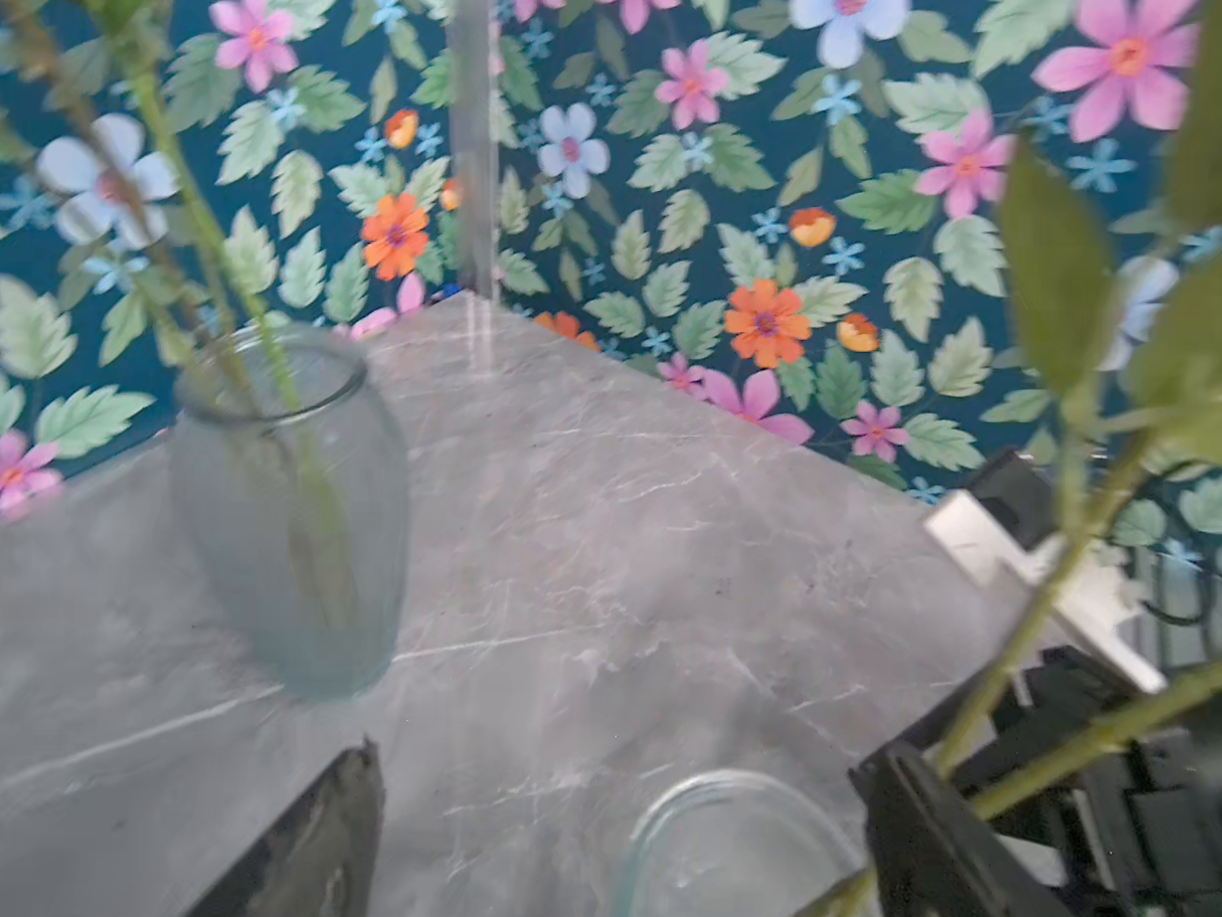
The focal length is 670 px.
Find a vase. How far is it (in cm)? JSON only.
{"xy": [287, 454], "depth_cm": 28.5}
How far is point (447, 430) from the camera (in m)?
0.588
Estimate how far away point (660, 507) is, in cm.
54.2
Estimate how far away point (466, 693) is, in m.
0.404
